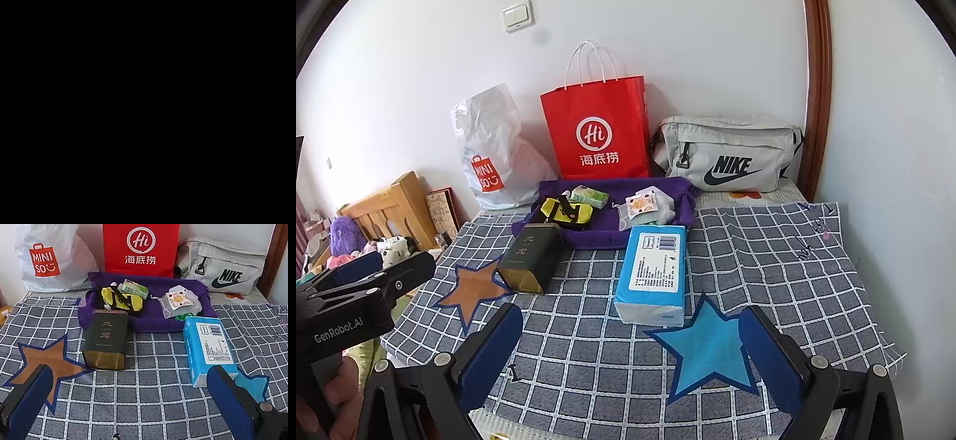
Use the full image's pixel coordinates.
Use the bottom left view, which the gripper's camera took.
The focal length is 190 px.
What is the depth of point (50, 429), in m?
0.267
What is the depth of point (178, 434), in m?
0.276
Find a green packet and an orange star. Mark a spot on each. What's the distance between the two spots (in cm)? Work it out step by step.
Green packet: pixel (133, 287), depth ~ 52.8 cm
Orange star: pixel (46, 354), depth ~ 39.3 cm
Gap in the image plane ~ 25.8 cm
Depth gap = 52.8 - 39.3 = 13.5 cm
Distance = sqrt(gap in the image plane**2 + depth gap**2) = sqrt(25.8**2 + 13.5**2) = 29.1 cm
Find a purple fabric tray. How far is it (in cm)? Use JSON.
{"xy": [149, 322], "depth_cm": 44.7}
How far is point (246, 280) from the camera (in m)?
0.589
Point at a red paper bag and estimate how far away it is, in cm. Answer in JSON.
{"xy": [141, 238], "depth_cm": 53.2}
